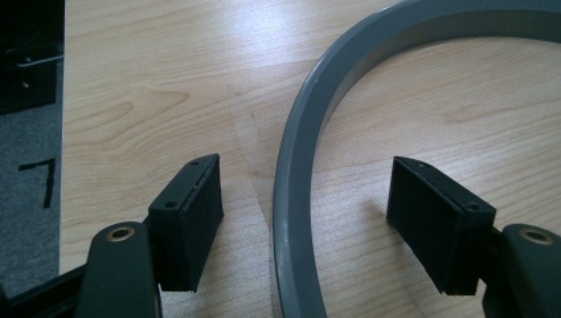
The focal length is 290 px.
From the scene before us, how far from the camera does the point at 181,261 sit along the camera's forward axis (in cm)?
6.5

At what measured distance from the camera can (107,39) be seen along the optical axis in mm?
154

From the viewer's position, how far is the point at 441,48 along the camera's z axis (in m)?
0.156

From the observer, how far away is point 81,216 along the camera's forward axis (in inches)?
4.11

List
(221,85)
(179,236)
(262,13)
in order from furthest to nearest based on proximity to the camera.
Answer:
(262,13), (221,85), (179,236)

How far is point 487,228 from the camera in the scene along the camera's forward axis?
6.2 centimetres

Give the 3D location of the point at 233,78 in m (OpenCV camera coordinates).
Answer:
(-0.023, -0.039, 0.141)

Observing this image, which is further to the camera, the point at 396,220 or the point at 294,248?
the point at 396,220

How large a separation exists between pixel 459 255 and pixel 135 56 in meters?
0.161

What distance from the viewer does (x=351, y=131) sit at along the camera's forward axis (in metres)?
0.126

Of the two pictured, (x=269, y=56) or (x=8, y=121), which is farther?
(x=8, y=121)

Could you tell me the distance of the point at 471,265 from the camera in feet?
0.213

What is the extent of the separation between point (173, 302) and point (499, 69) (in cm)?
18.4

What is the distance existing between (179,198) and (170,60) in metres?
0.105

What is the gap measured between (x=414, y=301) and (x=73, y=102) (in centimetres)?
16.2

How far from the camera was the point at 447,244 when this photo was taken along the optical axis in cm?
6.6

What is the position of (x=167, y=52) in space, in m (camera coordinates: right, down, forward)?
(-0.059, -0.056, 0.150)
